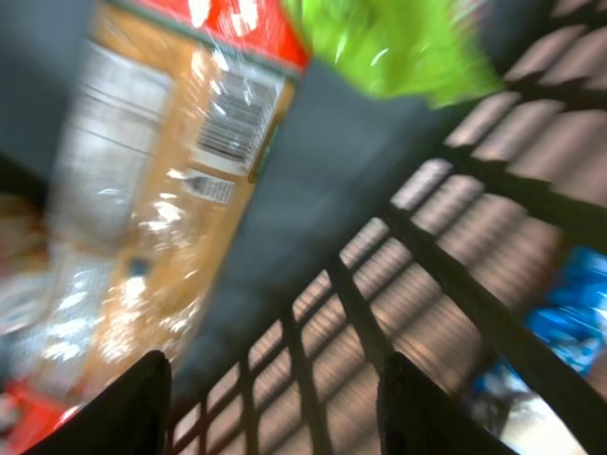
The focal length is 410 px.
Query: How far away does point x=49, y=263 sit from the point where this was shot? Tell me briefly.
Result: 17.1 cm, roughly.
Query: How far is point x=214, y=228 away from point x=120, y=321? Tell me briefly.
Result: Looks like 6.4 cm.
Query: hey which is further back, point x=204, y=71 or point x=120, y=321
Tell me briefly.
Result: My answer is point x=120, y=321.
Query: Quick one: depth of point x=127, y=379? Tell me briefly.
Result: Looks like 7.5 cm.
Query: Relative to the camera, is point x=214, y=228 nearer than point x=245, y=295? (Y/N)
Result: Y
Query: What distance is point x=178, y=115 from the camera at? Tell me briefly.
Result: 16.6 cm.
